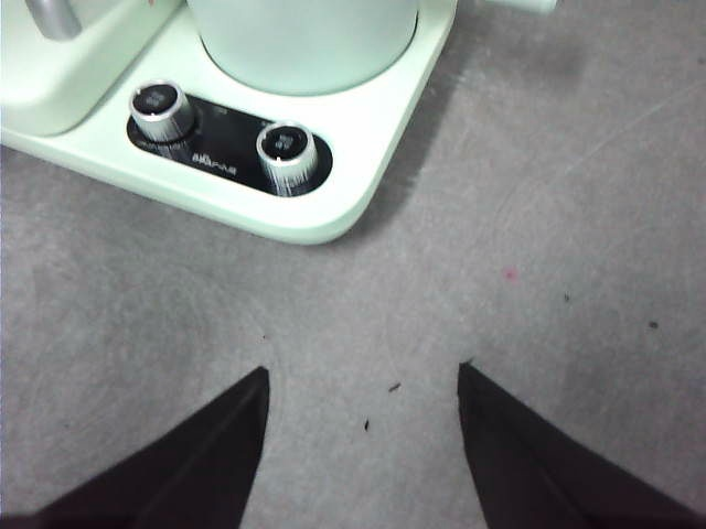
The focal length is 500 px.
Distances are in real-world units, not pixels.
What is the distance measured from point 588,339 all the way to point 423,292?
10.5cm

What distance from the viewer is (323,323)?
1.037 ft

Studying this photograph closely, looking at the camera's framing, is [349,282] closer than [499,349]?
No

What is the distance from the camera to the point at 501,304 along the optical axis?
0.320 metres

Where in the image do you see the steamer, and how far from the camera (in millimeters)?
[305,40], 290 millimeters

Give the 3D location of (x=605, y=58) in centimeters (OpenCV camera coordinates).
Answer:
(20.1, -16.9, 41.3)

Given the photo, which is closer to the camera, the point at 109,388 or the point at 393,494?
the point at 393,494

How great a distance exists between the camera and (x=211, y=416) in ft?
0.311

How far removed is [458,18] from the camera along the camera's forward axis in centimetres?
43.8

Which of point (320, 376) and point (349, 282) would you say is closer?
point (320, 376)

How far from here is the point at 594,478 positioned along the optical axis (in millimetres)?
73

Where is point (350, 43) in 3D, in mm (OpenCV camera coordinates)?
(-7, -132, 299)

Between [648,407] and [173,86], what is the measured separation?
339mm

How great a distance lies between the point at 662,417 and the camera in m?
0.287

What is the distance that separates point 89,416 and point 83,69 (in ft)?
0.686

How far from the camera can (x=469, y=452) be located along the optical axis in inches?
4.34

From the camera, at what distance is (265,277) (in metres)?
0.331

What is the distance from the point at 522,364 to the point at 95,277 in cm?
28.1
